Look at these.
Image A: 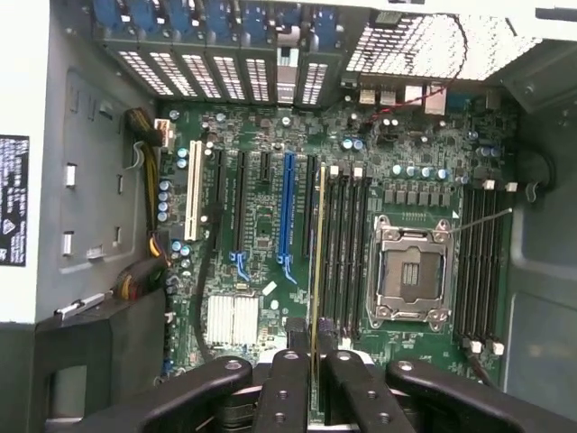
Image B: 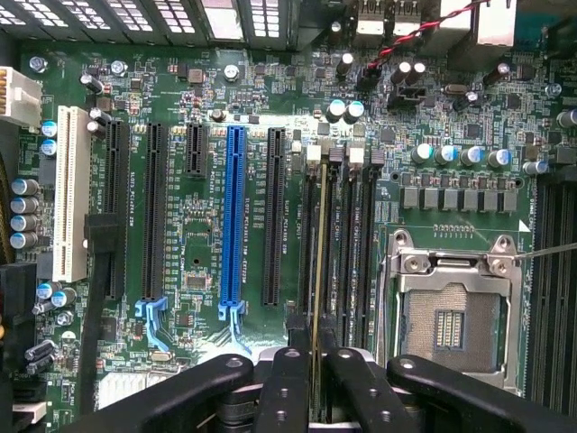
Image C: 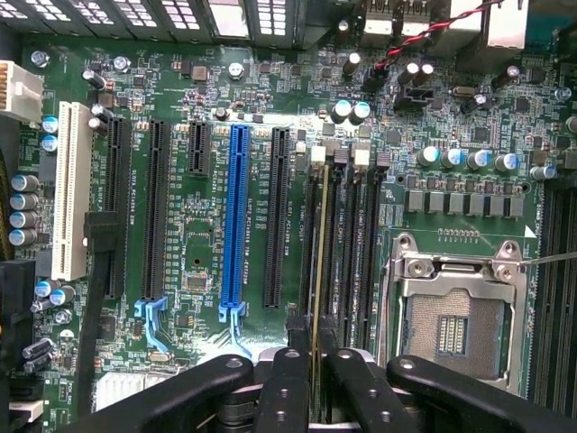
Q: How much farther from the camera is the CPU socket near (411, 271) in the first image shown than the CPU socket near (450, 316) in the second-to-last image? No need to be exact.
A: 13 centimetres.
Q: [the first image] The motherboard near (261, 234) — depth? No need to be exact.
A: Approx. 32 centimetres.
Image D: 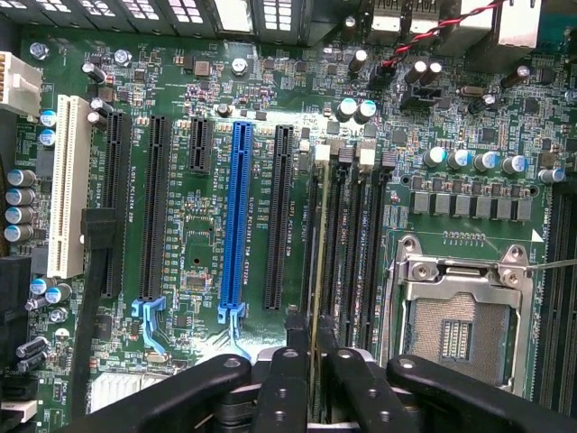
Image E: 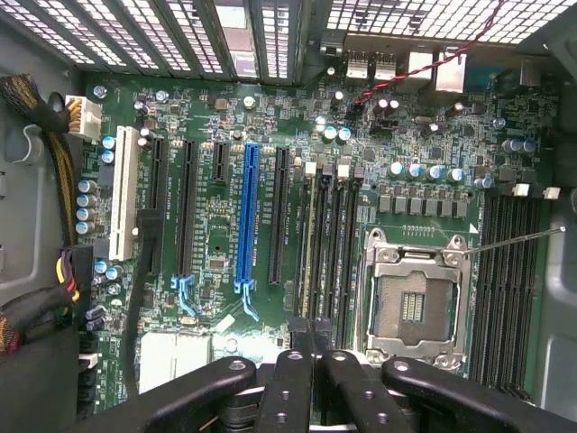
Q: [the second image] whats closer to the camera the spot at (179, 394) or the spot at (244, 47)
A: The spot at (179, 394).
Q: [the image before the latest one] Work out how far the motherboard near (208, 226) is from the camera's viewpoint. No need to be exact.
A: Approx. 18 centimetres.
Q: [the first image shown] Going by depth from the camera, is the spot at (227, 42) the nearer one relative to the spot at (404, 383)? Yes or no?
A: No.
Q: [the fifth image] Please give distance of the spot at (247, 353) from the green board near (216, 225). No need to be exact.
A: Approx. 9 centimetres.
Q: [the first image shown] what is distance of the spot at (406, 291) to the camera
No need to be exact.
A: Approx. 32 centimetres.
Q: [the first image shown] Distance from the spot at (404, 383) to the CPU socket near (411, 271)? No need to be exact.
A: Approx. 24 centimetres.
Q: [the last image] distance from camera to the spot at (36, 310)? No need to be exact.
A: Approx. 18 centimetres.
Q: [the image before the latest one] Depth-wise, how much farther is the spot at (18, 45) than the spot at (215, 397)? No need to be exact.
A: Approx. 9 centimetres.
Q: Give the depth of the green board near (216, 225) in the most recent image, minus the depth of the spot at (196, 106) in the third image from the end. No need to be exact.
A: 6 centimetres.
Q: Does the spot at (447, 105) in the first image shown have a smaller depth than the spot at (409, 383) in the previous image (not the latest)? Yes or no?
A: No.
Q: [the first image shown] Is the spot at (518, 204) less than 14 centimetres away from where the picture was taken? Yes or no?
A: No.
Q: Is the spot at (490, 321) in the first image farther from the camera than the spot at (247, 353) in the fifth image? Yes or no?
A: Yes.
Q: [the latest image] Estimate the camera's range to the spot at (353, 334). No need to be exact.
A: Approx. 24 centimetres.
